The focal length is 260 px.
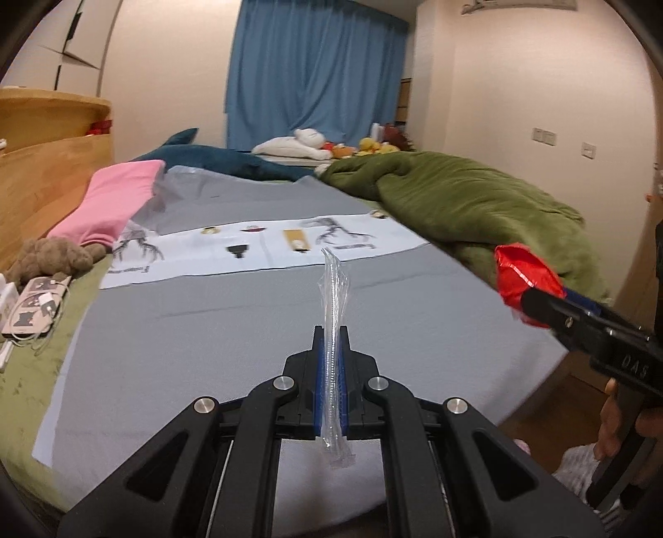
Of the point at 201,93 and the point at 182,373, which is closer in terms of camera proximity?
the point at 182,373

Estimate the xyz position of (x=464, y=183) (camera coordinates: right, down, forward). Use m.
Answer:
(0.431, -0.280, 0.720)

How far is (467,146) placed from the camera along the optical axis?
1637 millimetres

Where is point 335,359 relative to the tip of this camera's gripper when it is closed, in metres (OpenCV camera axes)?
(0.001, 0.000, -0.036)

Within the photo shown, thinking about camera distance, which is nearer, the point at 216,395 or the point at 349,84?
the point at 216,395

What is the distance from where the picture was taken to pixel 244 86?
61.25 inches

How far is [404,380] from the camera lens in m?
0.33

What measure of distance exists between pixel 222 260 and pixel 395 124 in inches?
92.69

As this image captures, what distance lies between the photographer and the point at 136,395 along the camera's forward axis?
0.23 m

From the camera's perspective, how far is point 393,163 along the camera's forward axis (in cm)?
106.0

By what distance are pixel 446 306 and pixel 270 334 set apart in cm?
34.8

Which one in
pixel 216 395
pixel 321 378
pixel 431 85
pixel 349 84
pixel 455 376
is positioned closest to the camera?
pixel 321 378

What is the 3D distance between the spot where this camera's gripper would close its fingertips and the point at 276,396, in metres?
0.06

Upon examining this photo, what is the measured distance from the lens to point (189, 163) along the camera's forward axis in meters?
0.99

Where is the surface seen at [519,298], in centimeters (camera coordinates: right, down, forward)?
(12.3, 1.9, 13.4)

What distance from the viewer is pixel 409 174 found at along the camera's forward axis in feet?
3.32

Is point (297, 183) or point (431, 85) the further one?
point (431, 85)

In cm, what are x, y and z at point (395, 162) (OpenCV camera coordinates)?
(28.5, -48.4, 105.5)

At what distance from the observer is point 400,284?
0.56 m

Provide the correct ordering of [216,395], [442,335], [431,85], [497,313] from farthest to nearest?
[431,85], [497,313], [442,335], [216,395]

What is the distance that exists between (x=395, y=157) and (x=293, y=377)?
116.1 cm

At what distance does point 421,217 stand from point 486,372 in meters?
0.58

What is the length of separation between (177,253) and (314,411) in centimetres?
61.5

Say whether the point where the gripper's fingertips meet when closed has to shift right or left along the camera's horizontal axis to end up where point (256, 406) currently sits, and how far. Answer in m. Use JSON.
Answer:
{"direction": "left", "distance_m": 0.022}

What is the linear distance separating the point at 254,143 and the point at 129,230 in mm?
1600

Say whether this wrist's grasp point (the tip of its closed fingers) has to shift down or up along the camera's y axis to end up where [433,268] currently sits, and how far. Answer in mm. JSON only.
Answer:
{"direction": "up", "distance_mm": 37}

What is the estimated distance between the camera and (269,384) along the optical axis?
7.6 cm
